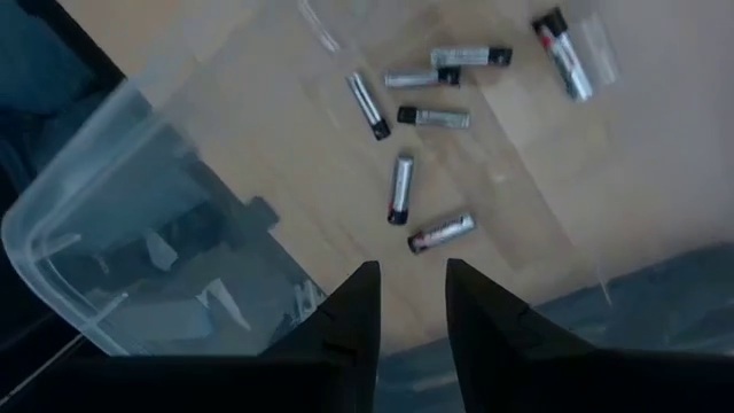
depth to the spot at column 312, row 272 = 314mm.
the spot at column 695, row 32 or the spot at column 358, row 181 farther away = The spot at column 358, row 181.
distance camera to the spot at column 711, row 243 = 233mm.
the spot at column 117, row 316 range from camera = 164mm.
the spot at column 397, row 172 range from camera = 247mm.
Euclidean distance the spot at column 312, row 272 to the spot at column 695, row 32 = 284mm.
